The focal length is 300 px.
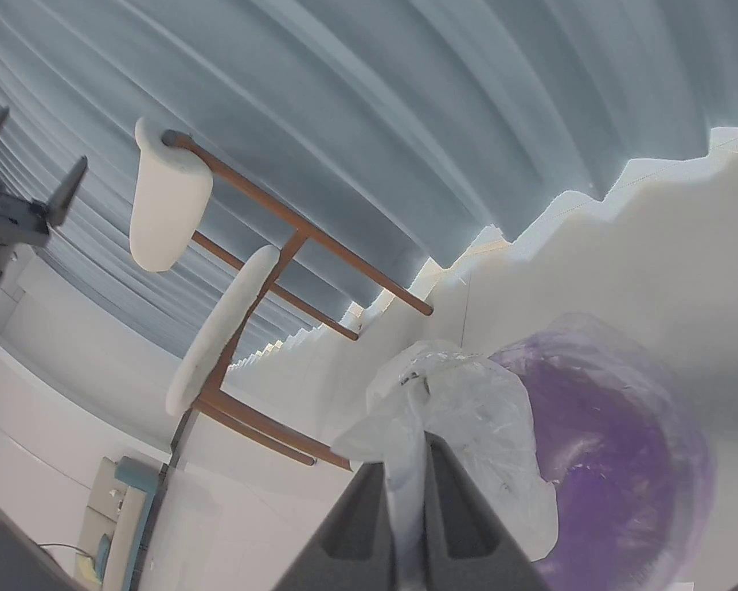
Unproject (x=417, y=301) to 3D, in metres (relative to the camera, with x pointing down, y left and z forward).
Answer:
(0.015, -0.124, 0.754)

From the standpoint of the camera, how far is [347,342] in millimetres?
1070

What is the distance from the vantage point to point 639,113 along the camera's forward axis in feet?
1.133

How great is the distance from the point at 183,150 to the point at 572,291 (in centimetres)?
74.9

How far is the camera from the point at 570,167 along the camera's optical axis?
18.42 inches

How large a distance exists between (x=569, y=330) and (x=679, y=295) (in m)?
0.186

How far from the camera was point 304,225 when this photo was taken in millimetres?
628

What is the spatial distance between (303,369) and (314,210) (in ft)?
2.451

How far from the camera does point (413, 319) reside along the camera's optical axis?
0.830 metres

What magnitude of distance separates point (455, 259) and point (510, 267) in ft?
0.535

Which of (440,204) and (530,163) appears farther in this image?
(440,204)

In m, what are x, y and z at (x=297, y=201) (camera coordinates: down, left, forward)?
(-0.237, 0.186, 0.741)

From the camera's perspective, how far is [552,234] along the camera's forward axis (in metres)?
0.571

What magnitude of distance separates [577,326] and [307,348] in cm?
115.6

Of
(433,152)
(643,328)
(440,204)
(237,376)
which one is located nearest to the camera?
(643,328)

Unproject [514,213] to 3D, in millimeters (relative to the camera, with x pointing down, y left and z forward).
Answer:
(-180, -314, 585)

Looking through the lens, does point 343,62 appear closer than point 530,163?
Yes

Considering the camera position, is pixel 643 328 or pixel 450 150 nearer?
pixel 643 328

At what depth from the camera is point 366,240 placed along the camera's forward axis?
809 millimetres

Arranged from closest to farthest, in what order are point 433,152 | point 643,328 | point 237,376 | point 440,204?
1. point 643,328
2. point 433,152
3. point 440,204
4. point 237,376

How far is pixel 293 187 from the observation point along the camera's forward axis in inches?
28.45

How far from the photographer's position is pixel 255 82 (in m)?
0.516

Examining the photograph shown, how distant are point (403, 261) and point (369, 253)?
0.105m
